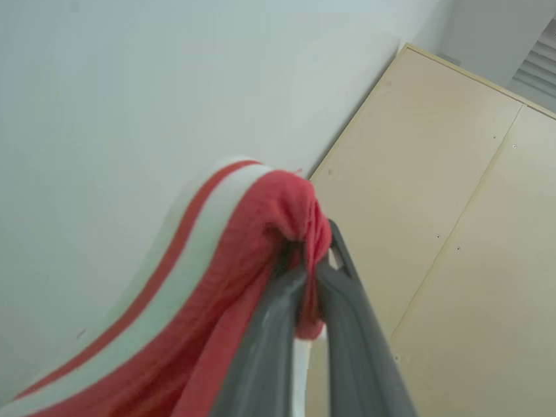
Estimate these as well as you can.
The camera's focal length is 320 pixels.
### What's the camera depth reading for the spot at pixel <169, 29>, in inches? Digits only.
20.7

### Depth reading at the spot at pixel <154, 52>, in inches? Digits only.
21.1

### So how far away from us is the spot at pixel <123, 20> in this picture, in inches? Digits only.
18.7

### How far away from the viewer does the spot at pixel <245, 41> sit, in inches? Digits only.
25.0

